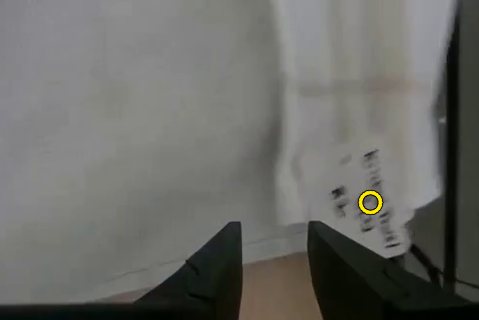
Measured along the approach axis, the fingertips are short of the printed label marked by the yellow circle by four centimetres.
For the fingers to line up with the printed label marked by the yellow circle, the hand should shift five centimetres to the right.
